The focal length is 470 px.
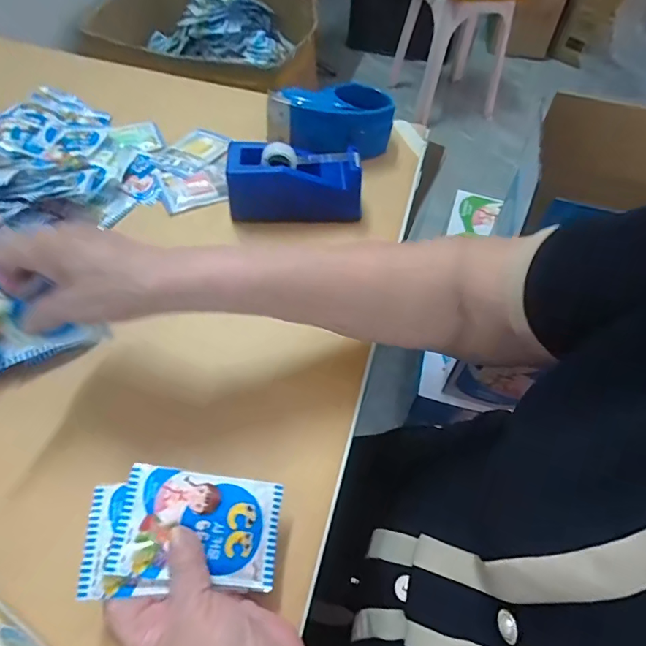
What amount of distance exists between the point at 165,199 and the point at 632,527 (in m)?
0.523

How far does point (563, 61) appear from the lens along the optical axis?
2.106 meters

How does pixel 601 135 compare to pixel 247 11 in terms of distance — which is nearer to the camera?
pixel 601 135

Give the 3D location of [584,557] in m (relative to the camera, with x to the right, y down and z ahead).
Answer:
(0.125, 0.112, 0.223)

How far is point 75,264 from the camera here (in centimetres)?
29.7

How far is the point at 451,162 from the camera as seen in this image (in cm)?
168.4

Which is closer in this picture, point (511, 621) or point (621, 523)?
point (621, 523)

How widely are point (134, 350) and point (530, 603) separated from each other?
1.118 ft

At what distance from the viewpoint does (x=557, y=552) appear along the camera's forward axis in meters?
0.236

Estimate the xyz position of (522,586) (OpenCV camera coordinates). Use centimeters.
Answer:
(10.8, 14.3, 25.4)

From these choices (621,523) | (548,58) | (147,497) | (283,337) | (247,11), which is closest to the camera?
(621,523)

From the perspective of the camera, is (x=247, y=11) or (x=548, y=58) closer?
(x=247, y=11)

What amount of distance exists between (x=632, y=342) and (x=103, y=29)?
156.9 centimetres

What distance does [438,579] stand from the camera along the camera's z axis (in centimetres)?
33.3

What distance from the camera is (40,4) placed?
126.1cm

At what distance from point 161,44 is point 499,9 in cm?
106.0

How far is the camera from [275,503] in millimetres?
327

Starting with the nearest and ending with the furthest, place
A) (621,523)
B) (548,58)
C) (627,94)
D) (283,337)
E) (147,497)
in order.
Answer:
1. (621,523)
2. (147,497)
3. (283,337)
4. (627,94)
5. (548,58)

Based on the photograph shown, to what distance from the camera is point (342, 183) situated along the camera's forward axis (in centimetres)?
51.1

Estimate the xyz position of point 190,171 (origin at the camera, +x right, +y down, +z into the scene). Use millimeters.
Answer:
(-163, -186, 574)

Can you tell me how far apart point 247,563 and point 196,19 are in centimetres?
137.5

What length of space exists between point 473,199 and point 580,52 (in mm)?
1369

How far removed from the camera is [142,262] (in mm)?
313
